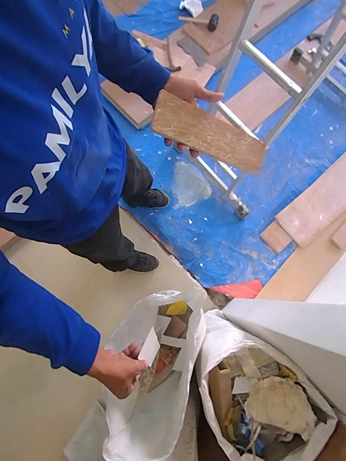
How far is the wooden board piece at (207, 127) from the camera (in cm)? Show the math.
Edge pixels: (154, 110), (263, 159)
Physical size ≈ 27.1 cm
Size in pixels = √((263 - 154)² + (159 - 110)²) = 120 px
Focal length ≈ 240 px
Distance from the camera = focal length · physical size / size in pixels = 240 · 27.1 / 120 = 54.2 cm
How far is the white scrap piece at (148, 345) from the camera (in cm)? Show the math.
Edge pixels: (153, 327), (138, 359)
Physical size ≈ 8.6 cm
Size in pixels = √((153 - 138)² + (359 - 327)²) = 35 px
Distance from the camera = focal length · physical size / size in pixels = 240 · 8.6 / 35 = 59.0 cm
